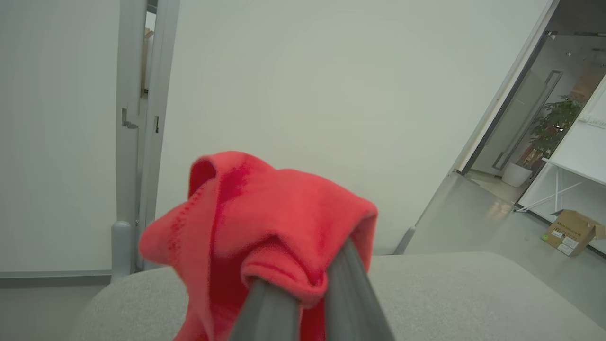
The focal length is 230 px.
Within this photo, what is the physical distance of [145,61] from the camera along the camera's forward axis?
0.429 meters

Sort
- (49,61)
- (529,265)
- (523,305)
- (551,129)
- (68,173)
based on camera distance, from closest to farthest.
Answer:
(49,61)
(68,173)
(523,305)
(529,265)
(551,129)

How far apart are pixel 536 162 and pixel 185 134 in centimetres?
488.0

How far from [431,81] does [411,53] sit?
12.4 cm

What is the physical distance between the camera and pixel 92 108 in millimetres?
426

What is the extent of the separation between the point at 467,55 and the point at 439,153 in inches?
12.77

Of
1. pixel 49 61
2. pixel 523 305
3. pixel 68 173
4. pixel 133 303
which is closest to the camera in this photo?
pixel 133 303

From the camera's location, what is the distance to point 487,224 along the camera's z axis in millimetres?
2153

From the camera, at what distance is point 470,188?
3061mm

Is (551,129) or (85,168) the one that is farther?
(551,129)

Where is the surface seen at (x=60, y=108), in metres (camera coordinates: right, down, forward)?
(-0.443, -0.113, 0.406)

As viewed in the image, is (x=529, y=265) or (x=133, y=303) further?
(x=529, y=265)

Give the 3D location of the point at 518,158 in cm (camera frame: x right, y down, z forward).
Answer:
(354.0, -18.4, 369.1)

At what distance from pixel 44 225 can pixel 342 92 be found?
751mm

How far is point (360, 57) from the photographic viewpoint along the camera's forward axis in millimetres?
559

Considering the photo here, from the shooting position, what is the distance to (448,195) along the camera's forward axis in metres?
2.518

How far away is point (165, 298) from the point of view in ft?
1.009

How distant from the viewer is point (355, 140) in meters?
0.677

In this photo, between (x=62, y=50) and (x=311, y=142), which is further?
(x=311, y=142)

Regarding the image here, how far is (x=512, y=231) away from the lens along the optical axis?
7.135 ft

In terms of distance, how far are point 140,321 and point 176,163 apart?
33.5 centimetres

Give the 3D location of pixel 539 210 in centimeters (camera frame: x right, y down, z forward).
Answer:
(283.2, 49.4, 266.2)

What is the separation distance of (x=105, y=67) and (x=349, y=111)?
1.735 feet
